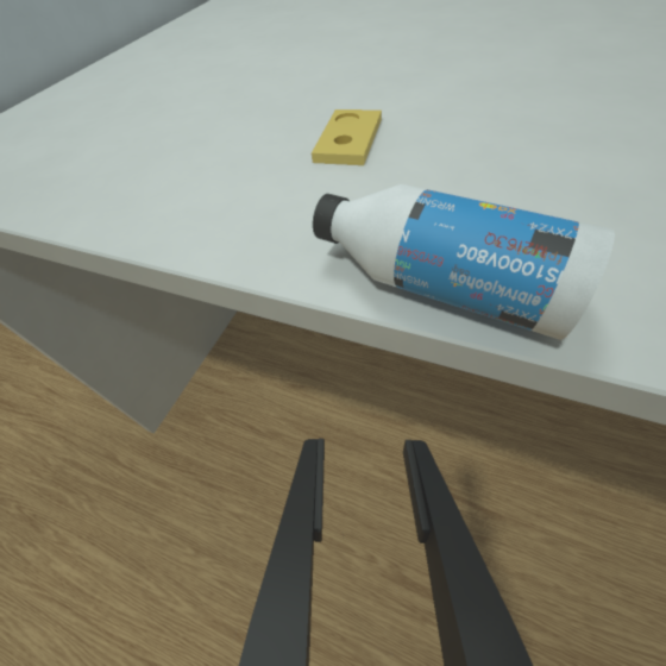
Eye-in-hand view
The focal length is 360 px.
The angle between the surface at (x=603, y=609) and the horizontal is 0°.
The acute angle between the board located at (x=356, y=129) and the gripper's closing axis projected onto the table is 76°.
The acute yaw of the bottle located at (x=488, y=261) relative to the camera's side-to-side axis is 29°.
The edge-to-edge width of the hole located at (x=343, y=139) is 1.8 cm.
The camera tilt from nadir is 36°.
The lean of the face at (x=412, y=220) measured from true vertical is 60°.
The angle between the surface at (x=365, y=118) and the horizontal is 1°.
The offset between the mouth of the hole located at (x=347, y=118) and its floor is 0.4 cm.
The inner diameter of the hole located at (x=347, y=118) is 2.5 cm.
